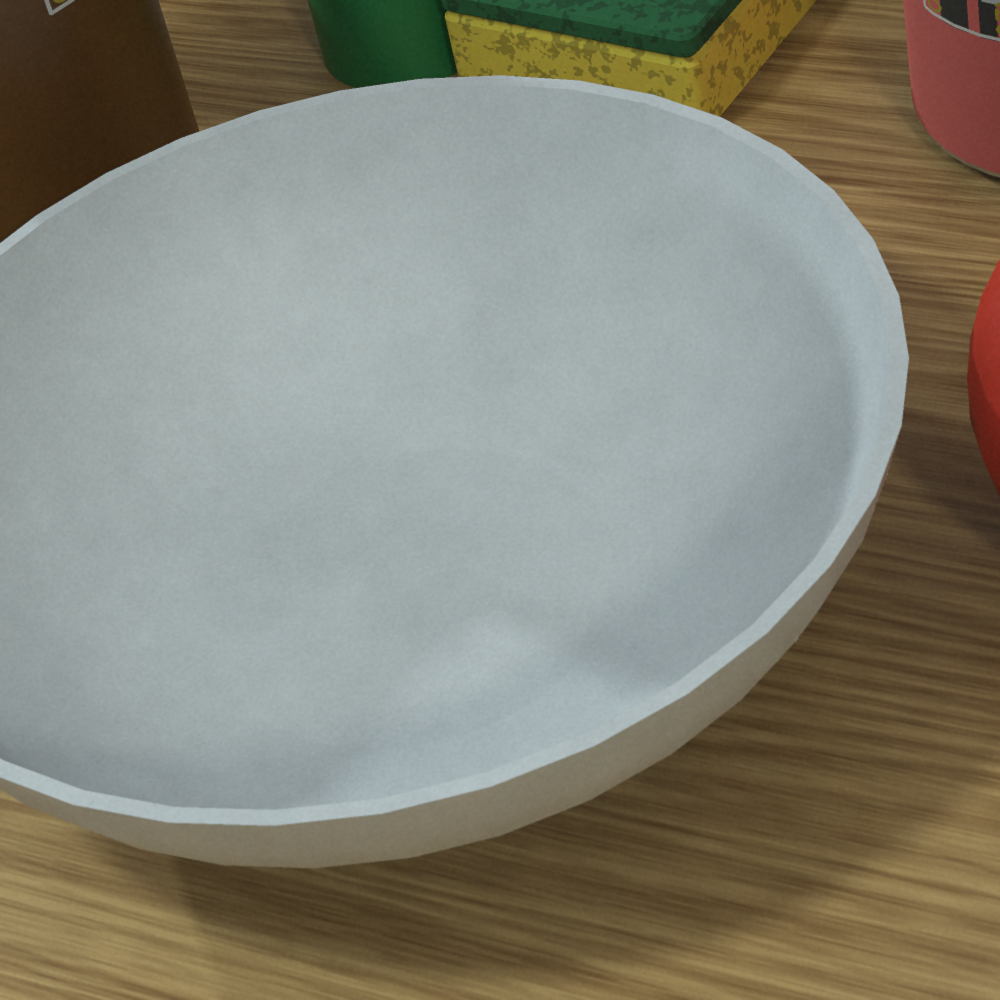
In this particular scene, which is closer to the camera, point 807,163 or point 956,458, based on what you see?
point 956,458

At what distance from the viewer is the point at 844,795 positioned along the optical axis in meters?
0.449

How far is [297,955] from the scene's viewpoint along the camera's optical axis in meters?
0.445

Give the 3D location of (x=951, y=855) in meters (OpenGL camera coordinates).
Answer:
(0.073, -0.058, -0.436)

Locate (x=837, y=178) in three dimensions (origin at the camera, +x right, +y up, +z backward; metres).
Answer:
(0.072, 0.068, -0.570)

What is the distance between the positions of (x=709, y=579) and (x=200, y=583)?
9.8 cm

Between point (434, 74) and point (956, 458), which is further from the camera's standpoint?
point (434, 74)

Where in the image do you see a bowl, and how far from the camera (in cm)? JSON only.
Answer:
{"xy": [421, 462], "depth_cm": 52.2}

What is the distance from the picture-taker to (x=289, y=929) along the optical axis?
450 millimetres

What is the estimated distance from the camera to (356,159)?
1.762 ft

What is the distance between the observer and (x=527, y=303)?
53.2 cm

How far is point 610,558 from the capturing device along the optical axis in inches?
19.44

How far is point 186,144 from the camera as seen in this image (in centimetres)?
53.0

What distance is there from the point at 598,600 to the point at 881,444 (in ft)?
0.245

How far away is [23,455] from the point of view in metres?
0.512

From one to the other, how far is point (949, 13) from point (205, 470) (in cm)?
17.4

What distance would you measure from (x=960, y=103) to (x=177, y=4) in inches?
8.50

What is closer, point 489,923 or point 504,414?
point 489,923
